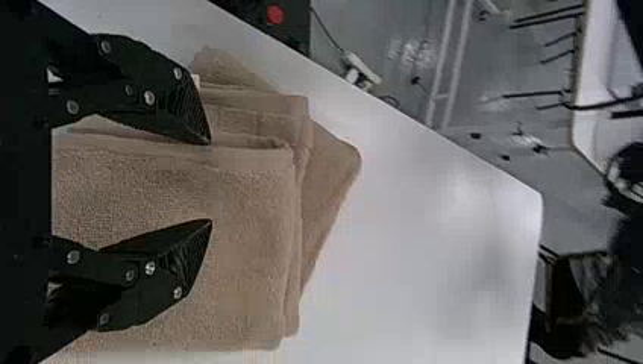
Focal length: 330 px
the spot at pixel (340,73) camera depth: 139.8cm
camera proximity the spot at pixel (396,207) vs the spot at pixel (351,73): the spot at pixel (396,207)
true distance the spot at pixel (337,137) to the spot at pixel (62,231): 24.2cm
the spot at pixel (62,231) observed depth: 20.2cm
